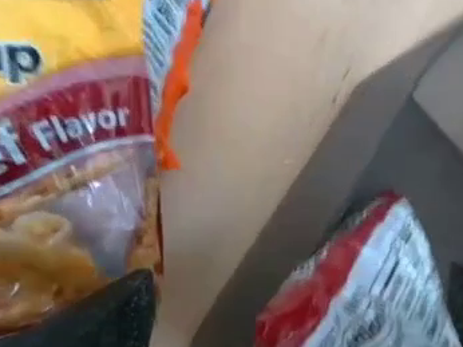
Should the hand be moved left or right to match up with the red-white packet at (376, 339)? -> right
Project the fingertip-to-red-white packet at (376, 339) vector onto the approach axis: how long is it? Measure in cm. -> 0.9 cm.
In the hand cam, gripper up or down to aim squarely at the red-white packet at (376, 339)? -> Down, as the camera sees it.
